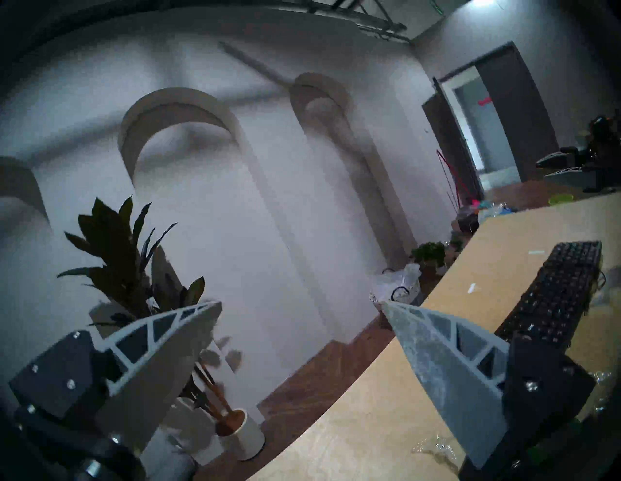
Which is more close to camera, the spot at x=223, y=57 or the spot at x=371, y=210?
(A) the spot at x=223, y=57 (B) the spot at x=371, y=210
(A)
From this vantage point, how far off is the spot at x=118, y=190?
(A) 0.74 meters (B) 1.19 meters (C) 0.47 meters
(B)
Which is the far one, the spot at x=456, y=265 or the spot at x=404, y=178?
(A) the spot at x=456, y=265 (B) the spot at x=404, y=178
(B)
